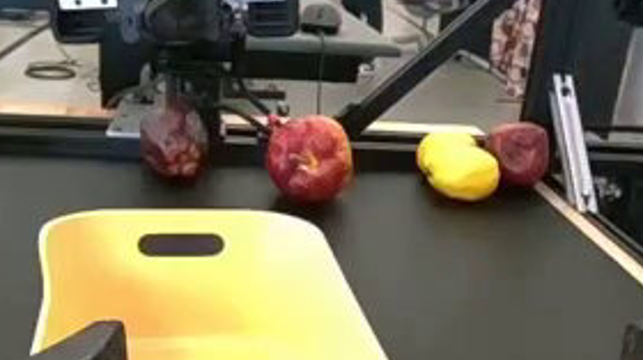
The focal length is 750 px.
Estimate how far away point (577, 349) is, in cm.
47.2
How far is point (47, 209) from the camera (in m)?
0.60
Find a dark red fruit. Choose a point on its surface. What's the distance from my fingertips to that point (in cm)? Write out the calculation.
Where the fingertips would meet: at (380, 352), depth ~ 11.0 cm
Dark red fruit: at (175, 136), depth ~ 66.8 cm
Forward = object depth - fingertip depth = 66.8 - 11.0 = 55.8 cm
Right of the fingertips ~ -13.2 cm
Down from the fingertips ~ -9.6 cm
Straight-line distance = sqrt(forward**2 + right**2 + down**2) = sqrt(55.8**2 + (-13.2)**2 + (-9.6)**2) = 58.1 cm
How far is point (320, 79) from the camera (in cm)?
111.3
